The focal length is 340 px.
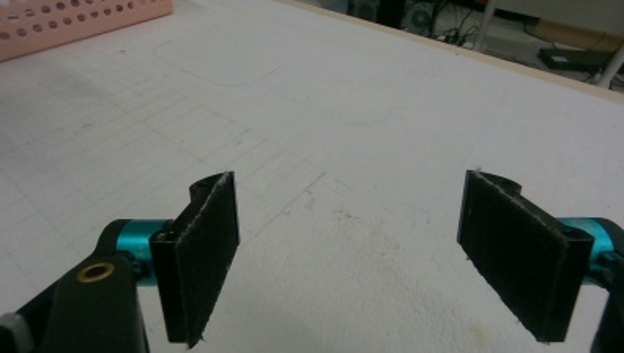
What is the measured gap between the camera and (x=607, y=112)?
31.6 cm

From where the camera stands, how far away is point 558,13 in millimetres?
1548

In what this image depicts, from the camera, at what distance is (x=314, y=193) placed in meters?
0.230

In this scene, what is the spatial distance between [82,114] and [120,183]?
10.5 cm

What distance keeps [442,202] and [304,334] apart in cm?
12.5

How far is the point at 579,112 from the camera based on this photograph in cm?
31.4

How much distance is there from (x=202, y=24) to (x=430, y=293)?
16.82 inches

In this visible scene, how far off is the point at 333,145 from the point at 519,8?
1.828 meters

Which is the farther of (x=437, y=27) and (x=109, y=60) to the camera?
(x=437, y=27)

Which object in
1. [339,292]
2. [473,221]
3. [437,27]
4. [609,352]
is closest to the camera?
[609,352]

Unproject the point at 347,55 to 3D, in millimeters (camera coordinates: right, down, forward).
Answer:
(40, -136, 388)

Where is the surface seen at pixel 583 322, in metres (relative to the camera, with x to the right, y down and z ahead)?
(0.137, 0.073, 0.169)

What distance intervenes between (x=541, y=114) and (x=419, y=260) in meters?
0.214

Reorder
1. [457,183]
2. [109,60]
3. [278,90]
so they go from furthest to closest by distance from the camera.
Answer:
[109,60], [278,90], [457,183]

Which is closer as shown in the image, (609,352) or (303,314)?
(609,352)

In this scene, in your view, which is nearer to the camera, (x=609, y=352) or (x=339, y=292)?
(x=609, y=352)

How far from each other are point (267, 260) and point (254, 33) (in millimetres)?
328

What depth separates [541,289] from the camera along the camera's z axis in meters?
0.070

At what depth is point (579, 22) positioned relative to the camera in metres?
1.522

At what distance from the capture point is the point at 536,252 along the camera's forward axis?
7.1cm

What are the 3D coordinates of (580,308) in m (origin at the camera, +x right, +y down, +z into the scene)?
(0.139, 0.068, 0.175)

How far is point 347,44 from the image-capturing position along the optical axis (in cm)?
41.0

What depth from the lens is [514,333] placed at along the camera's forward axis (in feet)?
0.540
